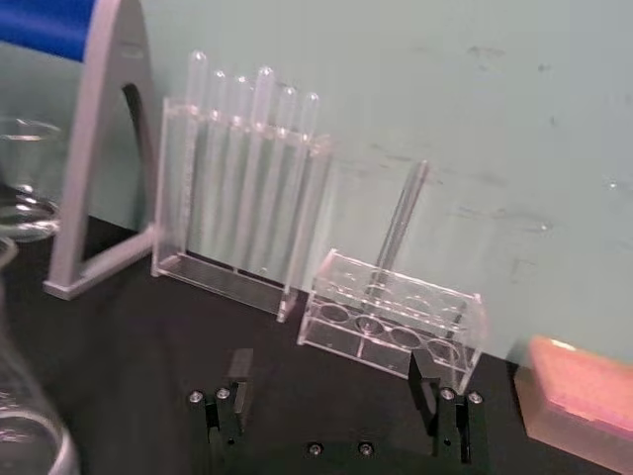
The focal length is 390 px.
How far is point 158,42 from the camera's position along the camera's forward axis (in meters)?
0.415

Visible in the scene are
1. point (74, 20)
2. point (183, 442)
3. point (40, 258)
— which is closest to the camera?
point (183, 442)

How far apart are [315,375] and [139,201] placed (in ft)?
1.043

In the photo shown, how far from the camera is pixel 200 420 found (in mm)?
132

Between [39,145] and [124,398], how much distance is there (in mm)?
291

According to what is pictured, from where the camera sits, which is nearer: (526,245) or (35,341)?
(35,341)

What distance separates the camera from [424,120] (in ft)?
1.191

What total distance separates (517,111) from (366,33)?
15.2 centimetres

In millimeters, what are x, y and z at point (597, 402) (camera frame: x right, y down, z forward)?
(224, 130, 304)

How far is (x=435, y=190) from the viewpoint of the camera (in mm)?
381

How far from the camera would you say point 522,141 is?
34.5cm

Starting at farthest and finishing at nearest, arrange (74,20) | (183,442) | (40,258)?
1. (40,258)
2. (74,20)
3. (183,442)

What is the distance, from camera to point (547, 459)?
310mm

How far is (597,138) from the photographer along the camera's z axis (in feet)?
1.075

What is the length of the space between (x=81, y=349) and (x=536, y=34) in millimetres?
449

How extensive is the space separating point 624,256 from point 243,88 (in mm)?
377

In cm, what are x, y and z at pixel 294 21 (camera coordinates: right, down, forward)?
(-1.9, -20.6, 36.8)

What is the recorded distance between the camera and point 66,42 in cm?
33.3

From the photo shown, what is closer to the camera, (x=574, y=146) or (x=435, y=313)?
(x=574, y=146)

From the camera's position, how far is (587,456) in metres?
0.314

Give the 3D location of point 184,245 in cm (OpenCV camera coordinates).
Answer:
(-15.1, 0.9, 45.5)

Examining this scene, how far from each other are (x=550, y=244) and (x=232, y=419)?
1.146 ft

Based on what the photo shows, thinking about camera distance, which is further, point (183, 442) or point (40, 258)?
point (40, 258)
